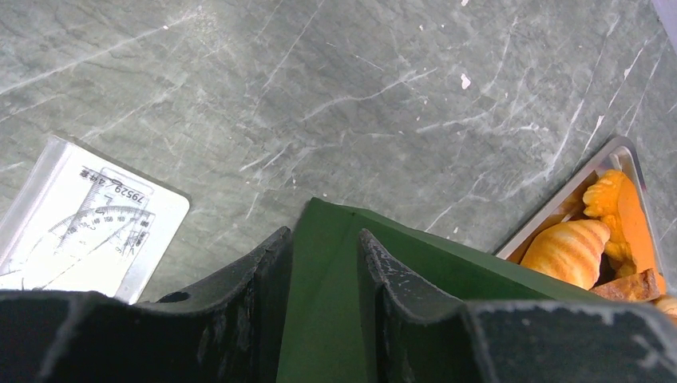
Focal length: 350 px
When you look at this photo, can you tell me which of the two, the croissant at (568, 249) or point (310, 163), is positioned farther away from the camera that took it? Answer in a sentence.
Ranking the croissant at (568, 249) and point (310, 163) by depth, the farther comes out as the croissant at (568, 249).

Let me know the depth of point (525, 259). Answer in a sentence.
Point (525, 259) is at a depth of 35.3 cm.

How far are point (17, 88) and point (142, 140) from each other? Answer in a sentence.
Taking depth into account, point (17, 88) and point (142, 140) are 6.4 cm apart.

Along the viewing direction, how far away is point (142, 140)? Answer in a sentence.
The depth of point (142, 140) is 21.1 cm.

